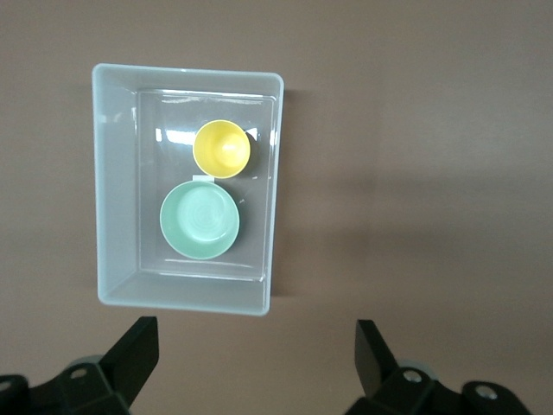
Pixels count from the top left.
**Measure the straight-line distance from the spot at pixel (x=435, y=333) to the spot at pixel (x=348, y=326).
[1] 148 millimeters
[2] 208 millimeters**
1

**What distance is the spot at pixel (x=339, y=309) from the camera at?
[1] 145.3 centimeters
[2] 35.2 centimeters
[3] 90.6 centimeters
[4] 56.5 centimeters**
4

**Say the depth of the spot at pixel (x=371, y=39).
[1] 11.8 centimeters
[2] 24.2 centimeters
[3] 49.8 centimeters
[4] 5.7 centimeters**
3

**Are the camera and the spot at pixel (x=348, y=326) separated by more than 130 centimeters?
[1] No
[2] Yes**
1

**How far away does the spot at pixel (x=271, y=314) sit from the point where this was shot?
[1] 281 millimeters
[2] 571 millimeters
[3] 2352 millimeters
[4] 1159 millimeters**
2

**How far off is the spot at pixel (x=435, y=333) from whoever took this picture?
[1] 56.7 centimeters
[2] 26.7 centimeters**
1

